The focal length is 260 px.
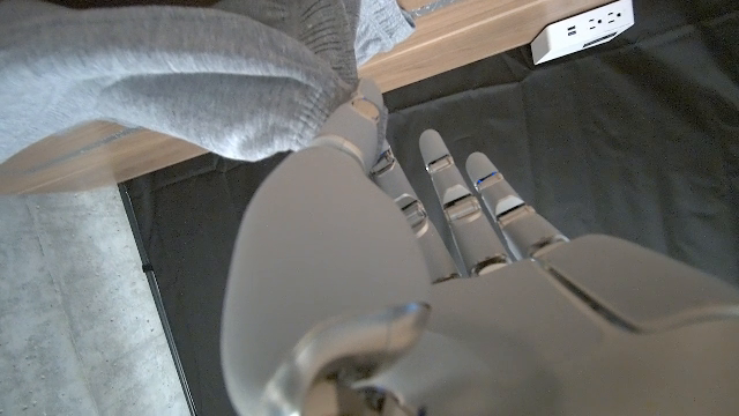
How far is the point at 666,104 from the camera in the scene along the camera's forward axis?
0.507 m

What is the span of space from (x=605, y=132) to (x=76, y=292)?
1.411m

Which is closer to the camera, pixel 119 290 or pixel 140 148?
pixel 140 148

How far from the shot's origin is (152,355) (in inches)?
35.01

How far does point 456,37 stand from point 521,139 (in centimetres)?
25.6

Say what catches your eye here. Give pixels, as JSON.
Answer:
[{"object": "hemmed grey cloth", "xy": [208, 81]}]

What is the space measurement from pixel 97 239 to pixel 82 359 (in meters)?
0.322

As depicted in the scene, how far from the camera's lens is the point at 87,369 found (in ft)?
2.436

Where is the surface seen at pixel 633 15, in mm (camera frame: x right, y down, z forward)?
(471, -336, 458)

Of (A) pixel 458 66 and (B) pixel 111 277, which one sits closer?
(A) pixel 458 66

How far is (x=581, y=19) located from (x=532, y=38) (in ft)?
0.266

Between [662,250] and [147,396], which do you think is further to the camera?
[147,396]

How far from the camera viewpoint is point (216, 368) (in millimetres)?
843

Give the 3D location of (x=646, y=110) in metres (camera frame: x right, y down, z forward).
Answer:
(0.557, -0.203, 0.516)

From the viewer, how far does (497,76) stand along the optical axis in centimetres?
56.8

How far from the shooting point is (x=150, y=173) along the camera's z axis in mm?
795

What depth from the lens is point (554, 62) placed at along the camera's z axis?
1.783 feet

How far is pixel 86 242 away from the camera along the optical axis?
2.563ft
